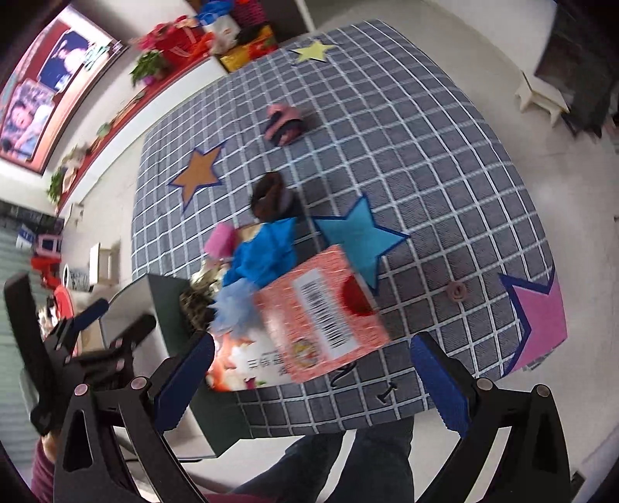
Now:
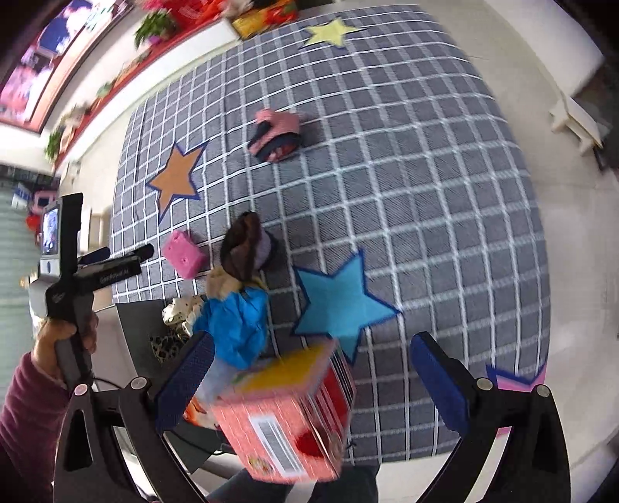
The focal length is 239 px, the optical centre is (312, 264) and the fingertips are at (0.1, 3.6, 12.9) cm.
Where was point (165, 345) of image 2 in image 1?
[195, 298]
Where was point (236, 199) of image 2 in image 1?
[256, 177]
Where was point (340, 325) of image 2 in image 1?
[359, 259]
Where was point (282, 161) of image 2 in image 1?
[291, 144]
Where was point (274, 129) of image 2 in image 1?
[284, 116]
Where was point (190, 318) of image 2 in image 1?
[219, 274]
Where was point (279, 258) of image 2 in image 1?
[298, 211]
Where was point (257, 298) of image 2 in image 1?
[287, 222]
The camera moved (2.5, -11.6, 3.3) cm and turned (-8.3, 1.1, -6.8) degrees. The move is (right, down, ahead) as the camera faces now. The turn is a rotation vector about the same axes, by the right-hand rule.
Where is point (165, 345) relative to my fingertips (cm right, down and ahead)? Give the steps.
Match in image 1: (195, 298)
Lens distortion: too large to triangulate
Estimated depth ≈ 24.6 cm
Right of the camera ≈ -18.4 cm
Down from the camera ≈ 10.1 cm
Offset = (right, down, depth) − fingertips = (-18.4, 10.1, 24.6) − (0.1, 3.6, 12.9) = (-18.5, 6.5, 11.7) cm
Between the fingers? no
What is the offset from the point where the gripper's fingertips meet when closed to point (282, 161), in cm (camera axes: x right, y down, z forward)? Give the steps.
Match in image 1: (291, 144)
Lens distortion: too large to triangulate
Estimated depth ≈ 29.0 cm
Right of the camera ≈ -3.8 cm
Down from the camera ≈ -13.5 cm
Offset = (right, down, depth) − fingertips = (-3.8, -13.5, 29.0) − (0.1, 3.6, 12.9) = (-3.9, -17.1, 16.1) cm
Between the fingers? no
